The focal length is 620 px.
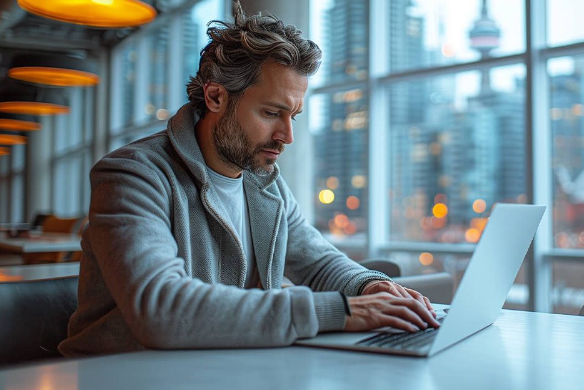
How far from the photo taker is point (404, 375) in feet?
3.07

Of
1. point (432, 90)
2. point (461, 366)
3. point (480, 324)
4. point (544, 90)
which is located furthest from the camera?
point (432, 90)

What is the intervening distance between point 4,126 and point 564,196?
9.00m

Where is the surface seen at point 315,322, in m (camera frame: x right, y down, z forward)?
(0.04, 0.23, 1.15)

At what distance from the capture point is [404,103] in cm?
564

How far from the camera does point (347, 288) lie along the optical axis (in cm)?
163

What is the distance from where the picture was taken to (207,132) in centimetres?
170

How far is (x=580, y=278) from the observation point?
434cm

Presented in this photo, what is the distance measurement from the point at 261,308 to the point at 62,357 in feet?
2.01

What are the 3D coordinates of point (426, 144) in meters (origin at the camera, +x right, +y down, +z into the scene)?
(1.20, -0.45, 5.55)

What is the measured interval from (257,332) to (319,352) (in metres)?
0.11

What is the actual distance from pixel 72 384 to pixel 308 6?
4.62m

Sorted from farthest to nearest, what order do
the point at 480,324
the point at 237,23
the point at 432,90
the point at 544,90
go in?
the point at 432,90, the point at 544,90, the point at 237,23, the point at 480,324

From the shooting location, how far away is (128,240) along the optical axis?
3.91ft

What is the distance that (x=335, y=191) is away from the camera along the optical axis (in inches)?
245

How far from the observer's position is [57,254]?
4.89 m

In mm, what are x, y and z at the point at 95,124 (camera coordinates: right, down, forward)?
(-3441, -1229, 10798)

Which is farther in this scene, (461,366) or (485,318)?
(485,318)

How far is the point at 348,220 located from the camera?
6.04 metres

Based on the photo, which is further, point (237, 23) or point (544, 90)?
point (544, 90)

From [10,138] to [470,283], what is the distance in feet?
41.6

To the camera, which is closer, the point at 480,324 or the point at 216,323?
the point at 216,323

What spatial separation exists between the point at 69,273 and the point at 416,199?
365 centimetres
